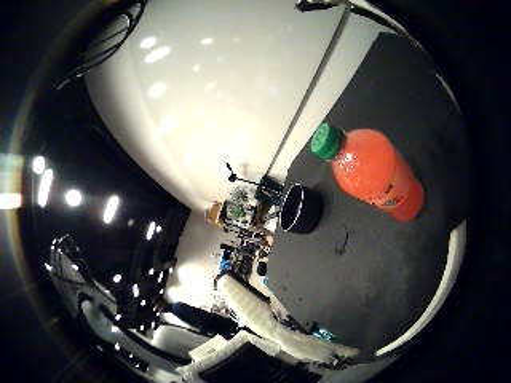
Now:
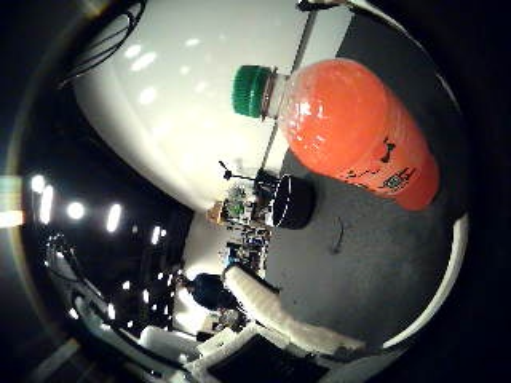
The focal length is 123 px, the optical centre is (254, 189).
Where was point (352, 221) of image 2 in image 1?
[356, 227]
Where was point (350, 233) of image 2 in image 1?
[354, 238]
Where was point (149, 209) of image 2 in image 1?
[146, 204]
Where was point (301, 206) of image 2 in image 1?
[311, 214]
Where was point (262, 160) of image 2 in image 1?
[269, 166]
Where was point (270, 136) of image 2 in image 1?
[281, 141]
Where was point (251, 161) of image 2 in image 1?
[258, 167]
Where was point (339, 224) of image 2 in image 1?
[344, 229]
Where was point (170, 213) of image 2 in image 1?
[167, 209]
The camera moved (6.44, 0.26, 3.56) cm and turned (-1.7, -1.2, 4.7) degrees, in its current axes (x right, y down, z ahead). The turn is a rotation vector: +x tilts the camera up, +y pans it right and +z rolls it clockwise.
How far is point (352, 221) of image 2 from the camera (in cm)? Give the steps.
Same point in image 1: (356, 227)
Lens distortion: too large to triangulate
Depth ≈ 19.4 cm
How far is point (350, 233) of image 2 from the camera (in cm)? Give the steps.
Same point in image 1: (354, 238)
Lens distortion: too large to triangulate
Depth ≈ 18.9 cm
